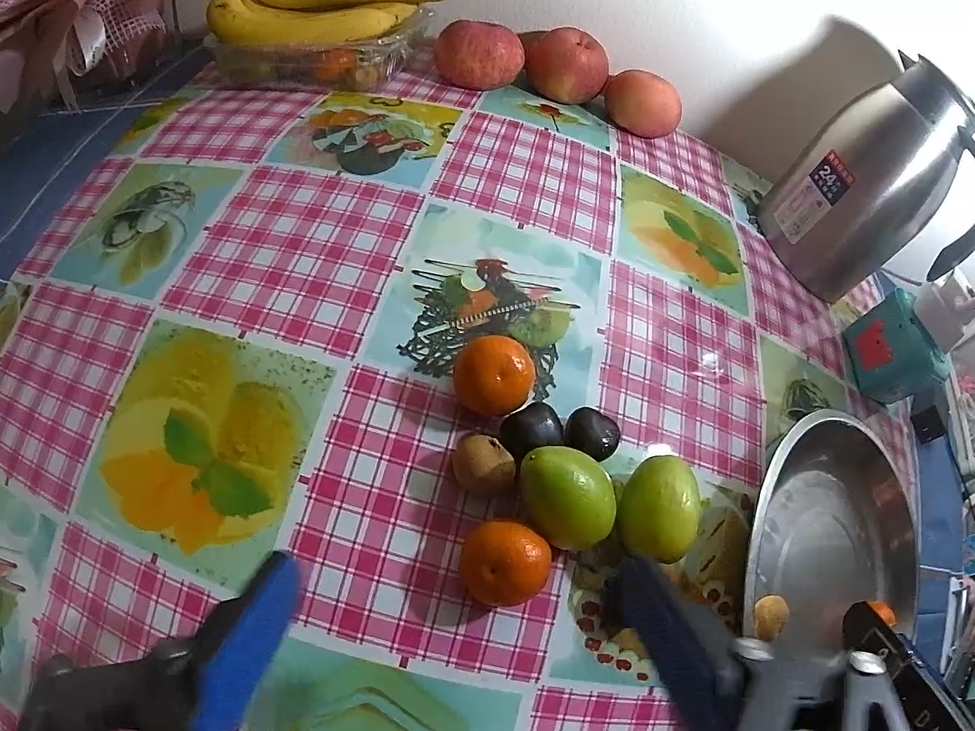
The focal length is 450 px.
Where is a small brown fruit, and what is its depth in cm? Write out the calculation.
Position in the image: (483, 468)
Edge pixels: (483, 435), (483, 495)
Apparent size = 495 − 435 = 60 px
Actual size ≈ 2.5 cm
Depth = focal length × actual size / apparent size = 450 × 2.5 / 60 = 18.8 cm
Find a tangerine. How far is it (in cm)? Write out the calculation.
Position in the image: (504, 566)
Edge pixels: (460, 558), (549, 569)
Apparent size = √((549 − 460)² + (569 − 558)²) = 90 px
Actual size ≈ 3.4 cm
Depth = focal length × actual size / apparent size = 450 × 3.4 / 90 = 17.0 cm
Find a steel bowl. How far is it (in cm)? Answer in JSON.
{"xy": [832, 540], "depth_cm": 22.1}
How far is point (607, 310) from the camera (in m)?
0.241
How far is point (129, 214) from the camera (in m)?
0.217
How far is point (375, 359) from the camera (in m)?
0.211
